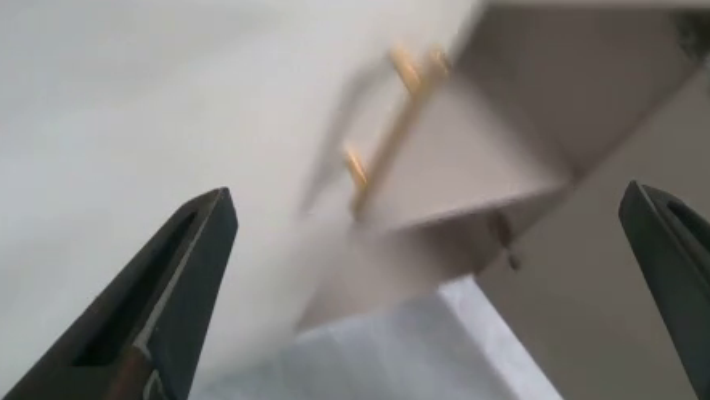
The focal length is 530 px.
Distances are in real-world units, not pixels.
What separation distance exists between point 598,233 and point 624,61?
23.7cm

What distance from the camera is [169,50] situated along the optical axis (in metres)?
0.23

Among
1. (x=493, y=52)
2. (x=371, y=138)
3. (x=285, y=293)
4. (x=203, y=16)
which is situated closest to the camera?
(x=203, y=16)

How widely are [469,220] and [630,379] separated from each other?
1.193 ft

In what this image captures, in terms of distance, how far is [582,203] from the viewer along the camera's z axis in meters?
0.73

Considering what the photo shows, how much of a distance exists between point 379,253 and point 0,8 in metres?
0.71

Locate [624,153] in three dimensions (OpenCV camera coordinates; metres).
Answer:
(0.345, -0.060, 0.656)

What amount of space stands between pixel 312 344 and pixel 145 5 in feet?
2.34

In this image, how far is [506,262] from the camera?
883 mm

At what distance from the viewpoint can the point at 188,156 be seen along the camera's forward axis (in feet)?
0.97

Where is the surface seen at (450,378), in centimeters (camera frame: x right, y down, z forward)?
(16.9, 31.6, 90.8)

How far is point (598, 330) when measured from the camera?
0.76 meters

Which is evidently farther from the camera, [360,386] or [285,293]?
[360,386]

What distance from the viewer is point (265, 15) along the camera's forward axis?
0.23 metres

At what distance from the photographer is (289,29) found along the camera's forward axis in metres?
0.25

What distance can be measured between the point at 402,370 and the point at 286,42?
73.5 cm

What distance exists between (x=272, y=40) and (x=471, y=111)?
50.1cm

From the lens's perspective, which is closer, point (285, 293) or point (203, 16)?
point (203, 16)

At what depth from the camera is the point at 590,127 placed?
2.264 feet

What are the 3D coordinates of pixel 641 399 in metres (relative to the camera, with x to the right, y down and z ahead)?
(0.423, 0.294, 0.732)

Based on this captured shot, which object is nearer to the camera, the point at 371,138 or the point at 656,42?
the point at 371,138

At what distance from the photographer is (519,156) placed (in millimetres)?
700

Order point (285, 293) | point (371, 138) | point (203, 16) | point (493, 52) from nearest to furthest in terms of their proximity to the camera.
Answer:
point (203, 16) < point (371, 138) < point (285, 293) < point (493, 52)
